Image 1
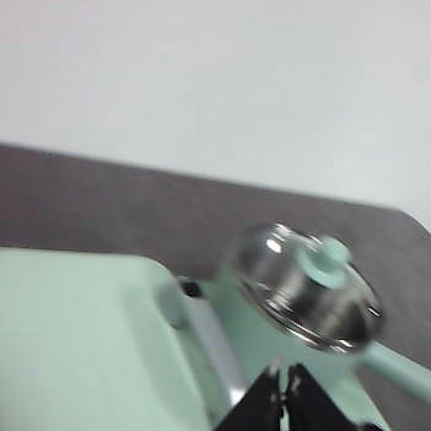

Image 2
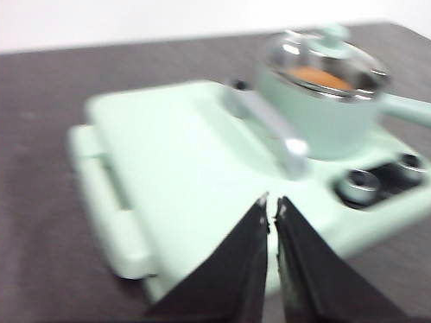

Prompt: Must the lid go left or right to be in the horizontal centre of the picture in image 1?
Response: left

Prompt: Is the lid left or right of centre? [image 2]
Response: right

